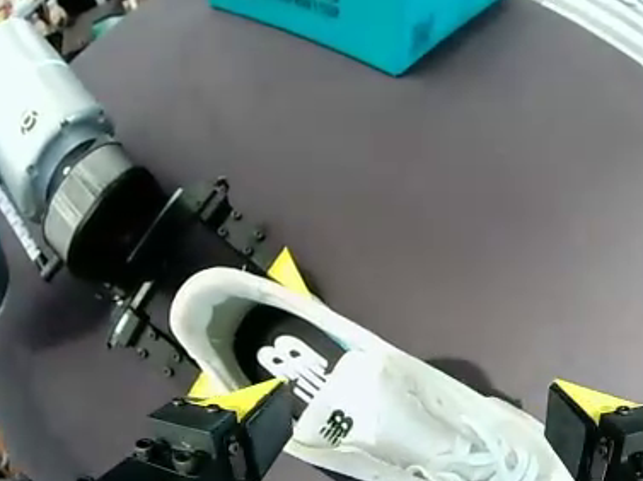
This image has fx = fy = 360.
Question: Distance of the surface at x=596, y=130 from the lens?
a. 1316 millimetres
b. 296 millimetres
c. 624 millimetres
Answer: b

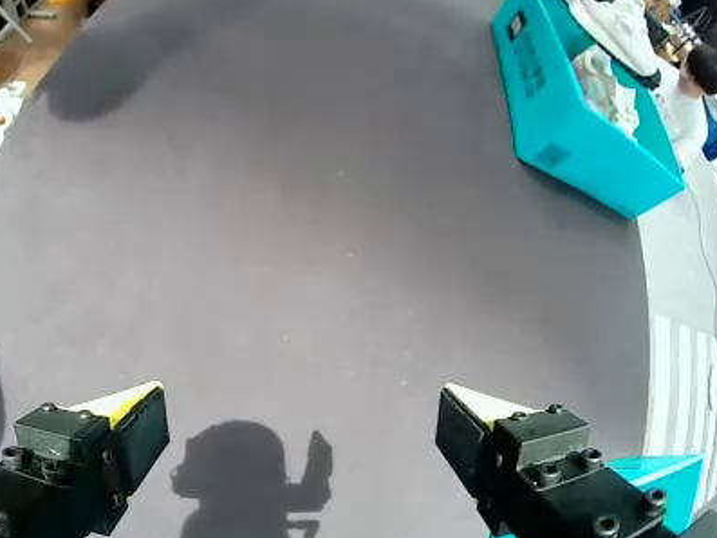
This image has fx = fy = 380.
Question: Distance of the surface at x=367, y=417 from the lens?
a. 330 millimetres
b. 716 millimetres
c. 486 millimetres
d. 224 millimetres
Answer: a

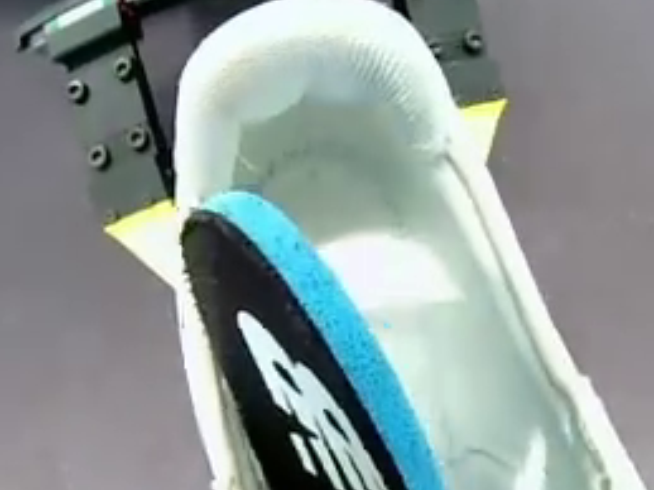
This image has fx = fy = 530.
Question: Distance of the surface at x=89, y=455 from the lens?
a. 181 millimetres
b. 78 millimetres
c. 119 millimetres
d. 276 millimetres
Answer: a

